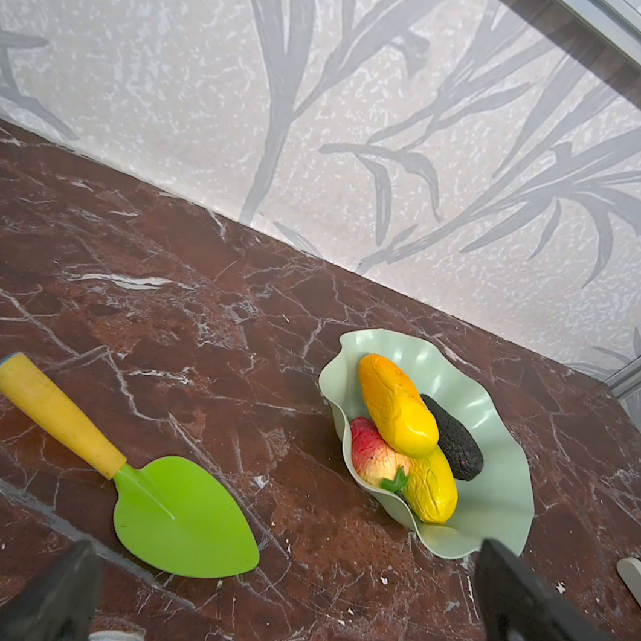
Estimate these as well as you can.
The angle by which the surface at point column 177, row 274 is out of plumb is 90 deg.
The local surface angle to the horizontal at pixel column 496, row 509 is 54 deg.
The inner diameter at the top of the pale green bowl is 0.204 meters.
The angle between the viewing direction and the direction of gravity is 56 deg.
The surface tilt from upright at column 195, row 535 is 77 deg.
